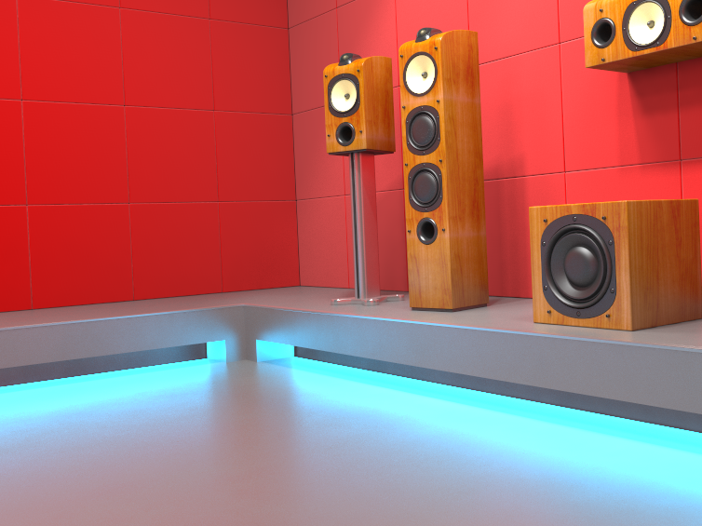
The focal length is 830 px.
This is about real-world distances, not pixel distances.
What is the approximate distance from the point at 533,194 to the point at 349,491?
6.12 feet

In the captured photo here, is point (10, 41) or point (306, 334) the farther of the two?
point (10, 41)

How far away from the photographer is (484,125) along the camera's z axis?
3.53 m

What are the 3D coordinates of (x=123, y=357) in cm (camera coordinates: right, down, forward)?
(-99, 41, 362)

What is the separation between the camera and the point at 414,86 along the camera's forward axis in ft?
9.99

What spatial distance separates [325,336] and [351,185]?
676 mm

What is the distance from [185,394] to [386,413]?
0.85 m

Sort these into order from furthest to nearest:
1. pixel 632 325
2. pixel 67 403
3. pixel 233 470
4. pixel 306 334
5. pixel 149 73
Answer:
pixel 149 73 → pixel 306 334 → pixel 67 403 → pixel 632 325 → pixel 233 470

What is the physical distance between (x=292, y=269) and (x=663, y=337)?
9.61ft

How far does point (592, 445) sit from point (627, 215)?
0.63 meters

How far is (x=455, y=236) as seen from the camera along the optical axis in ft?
9.82

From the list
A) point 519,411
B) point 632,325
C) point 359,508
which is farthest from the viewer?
point 519,411

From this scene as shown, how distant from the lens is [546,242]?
2489 millimetres

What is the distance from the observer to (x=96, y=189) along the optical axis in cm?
415

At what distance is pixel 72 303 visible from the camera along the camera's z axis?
4.08 m

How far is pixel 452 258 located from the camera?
2976 mm

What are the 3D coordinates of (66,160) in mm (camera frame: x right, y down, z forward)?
(-1394, -503, 4062)

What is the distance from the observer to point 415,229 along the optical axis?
10.1 feet

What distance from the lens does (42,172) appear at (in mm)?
3999

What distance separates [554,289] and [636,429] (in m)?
0.48

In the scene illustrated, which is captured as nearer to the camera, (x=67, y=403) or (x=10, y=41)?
(x=67, y=403)

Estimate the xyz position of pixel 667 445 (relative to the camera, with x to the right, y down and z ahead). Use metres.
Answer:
(0.78, 0.45, 2.02)

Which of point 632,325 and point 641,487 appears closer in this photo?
point 641,487
